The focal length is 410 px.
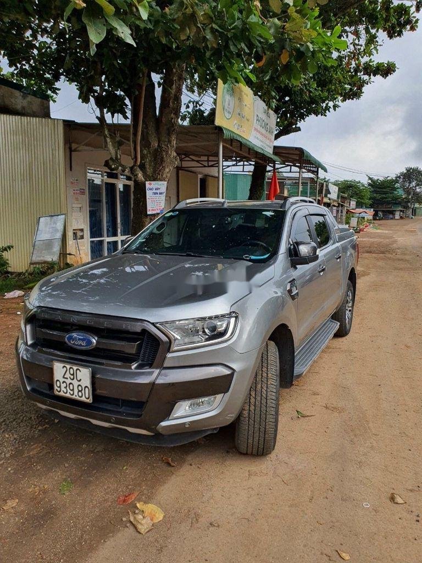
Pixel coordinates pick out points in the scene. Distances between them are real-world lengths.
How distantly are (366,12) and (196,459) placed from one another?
34.6 feet

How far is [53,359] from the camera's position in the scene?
8.04ft

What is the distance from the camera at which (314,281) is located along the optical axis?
147 inches

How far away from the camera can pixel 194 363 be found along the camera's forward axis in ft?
7.39

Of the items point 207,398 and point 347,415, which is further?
point 347,415

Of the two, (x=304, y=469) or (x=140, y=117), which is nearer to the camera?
(x=304, y=469)

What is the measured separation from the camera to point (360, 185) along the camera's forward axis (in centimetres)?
7075

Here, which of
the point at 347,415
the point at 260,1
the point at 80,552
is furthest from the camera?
the point at 260,1

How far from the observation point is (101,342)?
2.33m

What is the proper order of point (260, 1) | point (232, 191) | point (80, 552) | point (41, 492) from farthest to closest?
point (232, 191) → point (260, 1) → point (41, 492) → point (80, 552)

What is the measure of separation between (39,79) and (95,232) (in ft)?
11.4

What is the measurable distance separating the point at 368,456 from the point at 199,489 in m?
1.19

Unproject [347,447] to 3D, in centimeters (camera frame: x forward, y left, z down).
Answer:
(291, -96, 116)

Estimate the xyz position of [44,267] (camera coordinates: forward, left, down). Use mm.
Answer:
(8516, 3420, -288)

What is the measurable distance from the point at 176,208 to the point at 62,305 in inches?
80.5

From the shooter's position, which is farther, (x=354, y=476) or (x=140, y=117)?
(x=140, y=117)

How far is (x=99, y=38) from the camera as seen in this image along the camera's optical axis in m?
2.89

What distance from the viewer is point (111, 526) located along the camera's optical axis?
2.20 metres

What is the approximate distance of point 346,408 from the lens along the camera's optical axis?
3.47m

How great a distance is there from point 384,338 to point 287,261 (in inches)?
111

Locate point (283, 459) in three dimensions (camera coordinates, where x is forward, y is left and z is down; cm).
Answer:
(276, -48, 119)

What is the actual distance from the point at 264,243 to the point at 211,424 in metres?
1.61

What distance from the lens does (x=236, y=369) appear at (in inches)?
92.0
